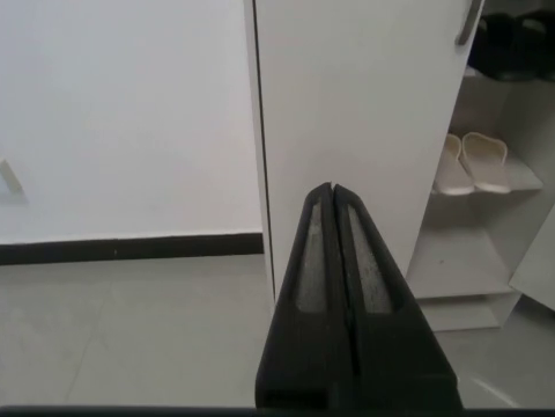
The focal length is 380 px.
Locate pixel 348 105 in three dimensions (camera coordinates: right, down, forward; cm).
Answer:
(9.6, -13.8, 51.0)

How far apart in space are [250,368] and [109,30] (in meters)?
0.759

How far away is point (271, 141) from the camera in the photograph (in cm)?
53.4

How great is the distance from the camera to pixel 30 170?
0.936 metres

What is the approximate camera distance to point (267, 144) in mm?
536

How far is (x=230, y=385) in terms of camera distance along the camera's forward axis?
2.788 feet

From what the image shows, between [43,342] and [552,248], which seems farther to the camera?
[43,342]

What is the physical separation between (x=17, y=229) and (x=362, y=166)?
3.126 ft

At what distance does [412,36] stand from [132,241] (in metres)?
0.884

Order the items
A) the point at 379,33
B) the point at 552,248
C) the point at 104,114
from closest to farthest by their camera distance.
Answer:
the point at 379,33 < the point at 552,248 < the point at 104,114

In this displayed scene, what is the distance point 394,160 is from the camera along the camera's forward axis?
574mm

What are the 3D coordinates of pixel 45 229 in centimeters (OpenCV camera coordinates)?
(-61.6, 5.8, 105.3)

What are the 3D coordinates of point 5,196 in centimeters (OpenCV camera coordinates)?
(-66.8, -3.0, 98.0)

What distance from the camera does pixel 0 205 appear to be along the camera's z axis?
997mm

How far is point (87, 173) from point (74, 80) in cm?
22.8

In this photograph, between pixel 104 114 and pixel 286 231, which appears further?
pixel 104 114

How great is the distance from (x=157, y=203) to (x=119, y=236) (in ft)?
0.549

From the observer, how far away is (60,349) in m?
0.935

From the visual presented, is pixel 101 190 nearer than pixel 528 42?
No

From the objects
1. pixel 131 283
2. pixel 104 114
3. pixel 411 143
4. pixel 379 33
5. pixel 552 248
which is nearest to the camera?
pixel 379 33

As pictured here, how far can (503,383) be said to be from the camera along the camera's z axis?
83.4 centimetres

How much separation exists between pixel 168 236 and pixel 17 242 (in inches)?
15.94

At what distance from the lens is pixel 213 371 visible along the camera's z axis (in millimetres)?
871
